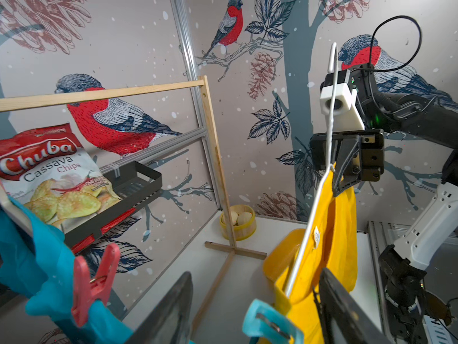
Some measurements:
What direction, left or right, puts the gripper in line with the red clothespin located at <90, 290>? Answer in a sentence.
=> The side of the gripper that the red clothespin located at <90, 290> is on is the left.
From the wrist camera's point of view, how high or low is the red clothespin located at <90, 290> relative to the gripper's aim? Answer in a sentence.
=> In the gripper's frame, the red clothespin located at <90, 290> sits relative to its pointing line, up or down, at 3.6 cm down.
how much further does the gripper need to advance to be level with the red clothespin located at <90, 290>
Answer in a sentence.
=> Along the gripper's pointing direction, the red clothespin located at <90, 290> lies ahead of the fingertips by 1.7 cm.
